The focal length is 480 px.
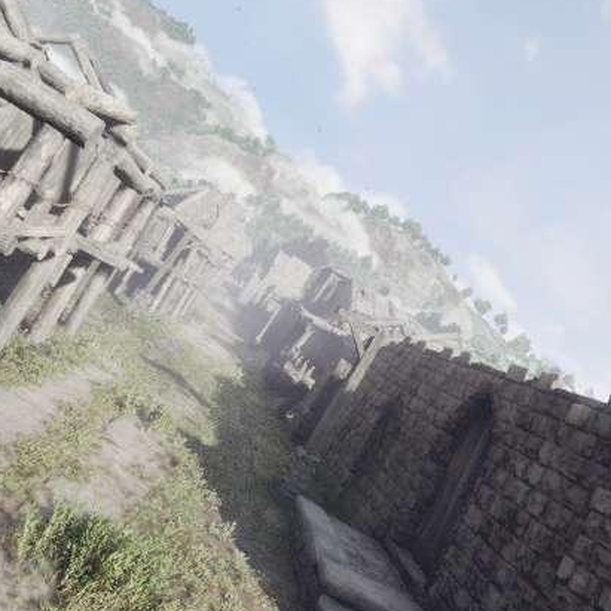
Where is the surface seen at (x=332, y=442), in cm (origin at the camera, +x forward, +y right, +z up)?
(1682, 101, -445)

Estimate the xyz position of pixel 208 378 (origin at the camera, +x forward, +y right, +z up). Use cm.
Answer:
(1990, -369, -269)

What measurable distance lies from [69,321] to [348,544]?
976cm

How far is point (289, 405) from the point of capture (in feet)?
72.5

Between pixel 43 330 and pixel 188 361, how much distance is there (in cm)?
789

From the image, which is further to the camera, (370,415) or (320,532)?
(370,415)

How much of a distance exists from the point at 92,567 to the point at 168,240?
92.6 feet

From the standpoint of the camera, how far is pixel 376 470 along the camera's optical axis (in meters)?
13.4

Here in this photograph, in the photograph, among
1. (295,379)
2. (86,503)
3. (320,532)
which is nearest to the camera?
(86,503)

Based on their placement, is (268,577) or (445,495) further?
(445,495)

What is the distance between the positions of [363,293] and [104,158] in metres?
42.7

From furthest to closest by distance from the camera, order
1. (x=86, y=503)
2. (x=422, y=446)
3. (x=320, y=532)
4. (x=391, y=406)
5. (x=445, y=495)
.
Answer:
1. (x=391, y=406)
2. (x=422, y=446)
3. (x=445, y=495)
4. (x=320, y=532)
5. (x=86, y=503)

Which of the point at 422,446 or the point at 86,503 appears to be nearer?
the point at 86,503

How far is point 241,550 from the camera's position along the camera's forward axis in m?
9.05

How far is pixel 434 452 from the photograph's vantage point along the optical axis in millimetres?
11607

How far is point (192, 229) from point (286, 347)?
380 inches

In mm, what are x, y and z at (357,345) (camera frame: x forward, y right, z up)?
(12748, 1439, -967)

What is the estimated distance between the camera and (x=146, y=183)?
12967mm

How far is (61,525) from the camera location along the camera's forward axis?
6.29 metres

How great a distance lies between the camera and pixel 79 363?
39.6ft

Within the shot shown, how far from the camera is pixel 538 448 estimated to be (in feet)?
28.9

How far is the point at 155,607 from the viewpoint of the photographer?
6.75 metres

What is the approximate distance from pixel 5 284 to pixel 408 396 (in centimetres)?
1184
